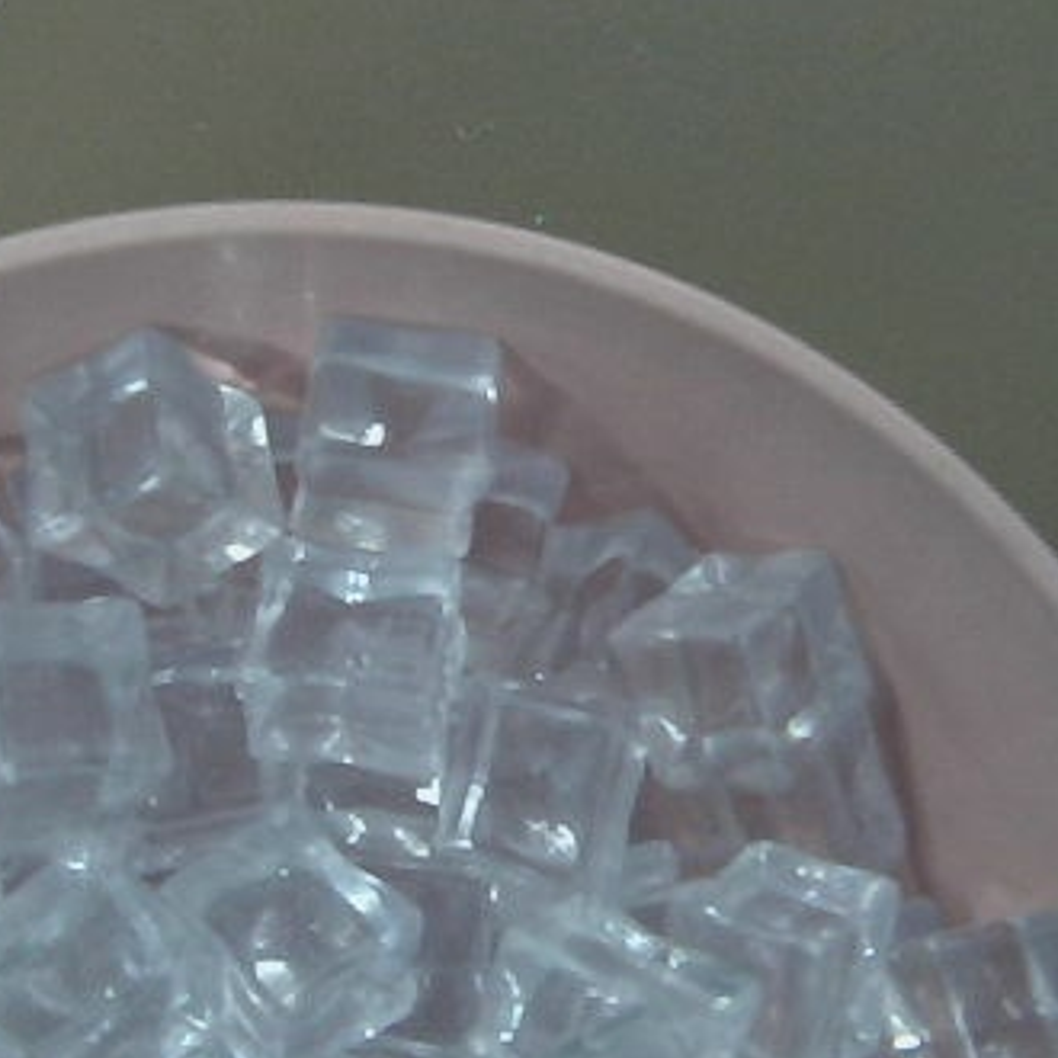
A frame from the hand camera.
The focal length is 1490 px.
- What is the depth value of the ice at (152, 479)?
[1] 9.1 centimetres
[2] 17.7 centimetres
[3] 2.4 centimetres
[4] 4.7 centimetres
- 2
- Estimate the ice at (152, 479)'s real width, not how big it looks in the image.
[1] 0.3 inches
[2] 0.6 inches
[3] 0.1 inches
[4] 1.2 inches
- 4
